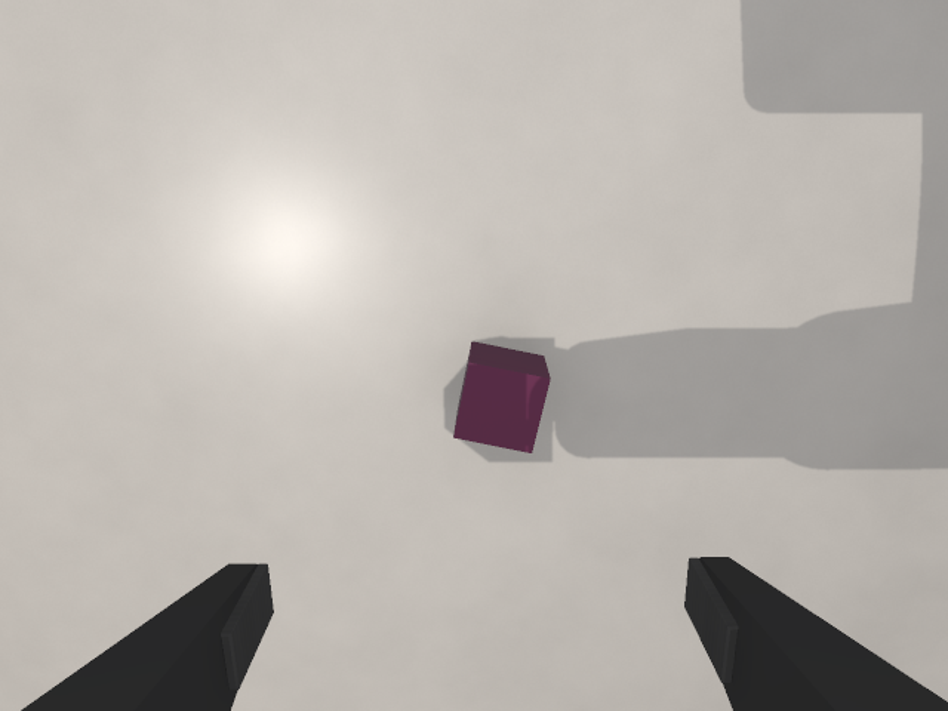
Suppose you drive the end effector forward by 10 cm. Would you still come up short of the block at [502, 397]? No.
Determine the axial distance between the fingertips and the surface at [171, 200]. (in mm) 116
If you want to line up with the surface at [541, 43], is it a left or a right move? right
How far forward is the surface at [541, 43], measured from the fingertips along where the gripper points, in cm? 11.1
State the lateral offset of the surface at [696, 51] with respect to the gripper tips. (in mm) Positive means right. 78
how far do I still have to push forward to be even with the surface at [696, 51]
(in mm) 110
